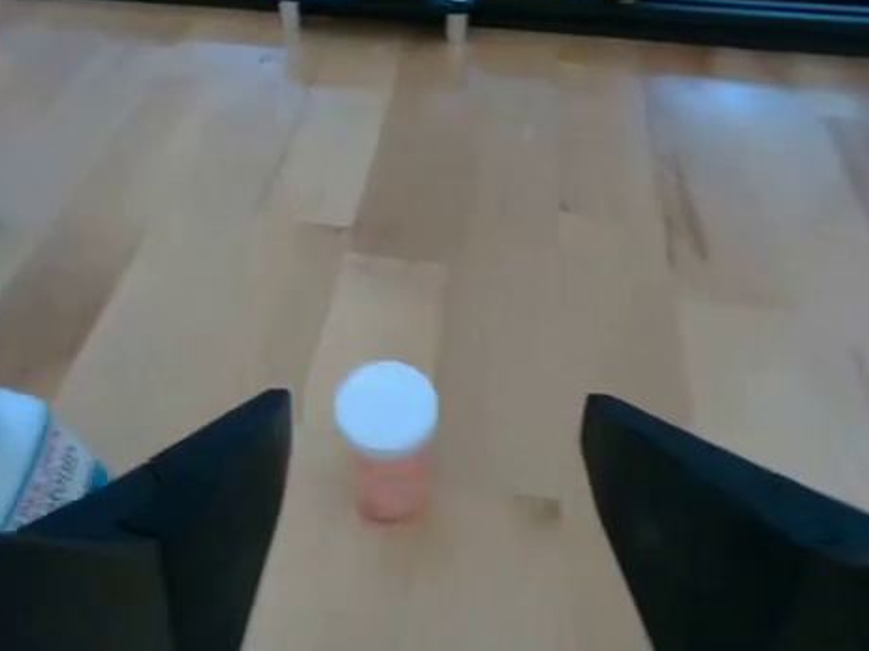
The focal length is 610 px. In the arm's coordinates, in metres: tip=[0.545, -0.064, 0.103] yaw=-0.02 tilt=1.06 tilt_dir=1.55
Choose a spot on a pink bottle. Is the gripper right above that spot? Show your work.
Pink bottle: at (386, 439)
Spot straight below the gripper: (414, 595)
Error right in the picture: about -0.008 m
Error up in the picture: about 0.020 m
Picture right, in the arm's axes = (cos(yaw), sin(yaw)) = (cos(-0.02), sin(-0.02)) = (1.000, -0.020)
Picture up, in the arm's axes = (-sin(yaw), cos(yaw)) = (0.020, 1.000)
Move = error right * picture right + error up * picture up = -0.008 * (1.000, -0.020) + 0.020 * (0.020, 1.000) = (-0.008, 0.020) m
Goal = tip + move = (0.545, -0.064) + (-0.008, 0.020) = (0.537, -0.044) m
Distance to move = sqrt((-0.008)^2 + 0.020^2) = 0.022 m
Lined up (within 0.02 m)? 0.022 >= 0.02, so no
